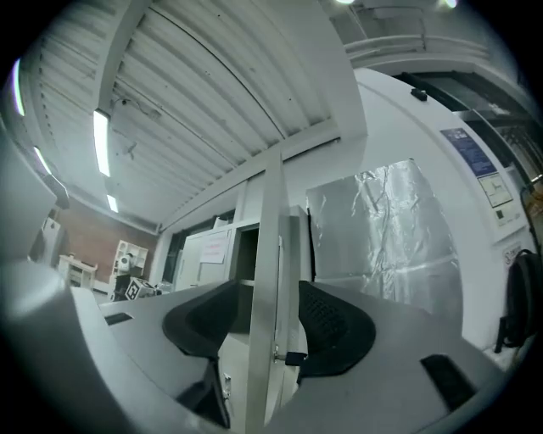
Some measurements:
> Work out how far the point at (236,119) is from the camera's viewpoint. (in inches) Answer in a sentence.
From where the picture was taken, the point at (236,119) is about 41.4 inches away.
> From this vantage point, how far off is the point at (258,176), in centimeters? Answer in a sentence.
The camera sees the point at (258,176) at a depth of 146.9 centimeters.
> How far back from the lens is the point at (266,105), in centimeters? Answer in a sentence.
The camera sees the point at (266,105) at a depth of 92.3 centimeters.
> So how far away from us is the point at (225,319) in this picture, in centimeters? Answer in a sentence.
The camera sees the point at (225,319) at a depth of 7.2 centimeters.
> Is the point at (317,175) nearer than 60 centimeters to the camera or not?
no
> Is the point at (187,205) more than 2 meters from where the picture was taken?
yes
